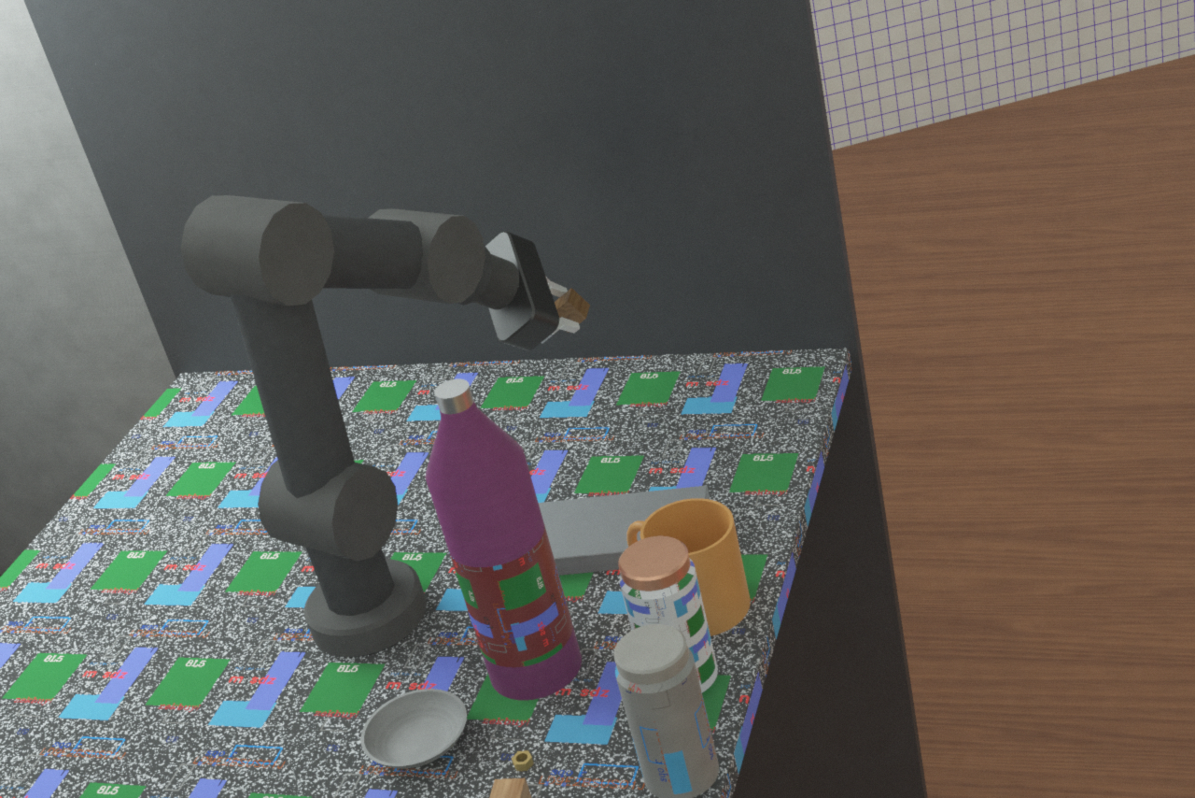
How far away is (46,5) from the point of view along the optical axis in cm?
193.7

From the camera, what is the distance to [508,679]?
4.862 ft

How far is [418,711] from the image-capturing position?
1.50 meters

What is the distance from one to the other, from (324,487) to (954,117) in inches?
131.29

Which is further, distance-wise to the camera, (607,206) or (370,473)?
(607,206)

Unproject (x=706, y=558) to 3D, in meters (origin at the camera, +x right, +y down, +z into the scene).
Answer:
(0.098, 0.143, 1.468)

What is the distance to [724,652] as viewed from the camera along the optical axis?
1.49 m

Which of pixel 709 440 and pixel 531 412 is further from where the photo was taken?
pixel 531 412

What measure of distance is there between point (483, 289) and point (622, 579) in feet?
1.42

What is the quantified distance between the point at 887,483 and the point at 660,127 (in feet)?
4.87

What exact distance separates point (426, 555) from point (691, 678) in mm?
502

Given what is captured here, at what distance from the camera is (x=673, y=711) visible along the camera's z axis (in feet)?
4.22

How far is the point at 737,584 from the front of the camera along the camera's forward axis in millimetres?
1504

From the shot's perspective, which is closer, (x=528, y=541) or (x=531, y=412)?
(x=528, y=541)

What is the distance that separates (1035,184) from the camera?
4.05 m

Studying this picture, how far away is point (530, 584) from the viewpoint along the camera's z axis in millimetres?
1430

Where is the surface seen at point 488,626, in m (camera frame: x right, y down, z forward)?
(-0.097, 0.202, 1.451)
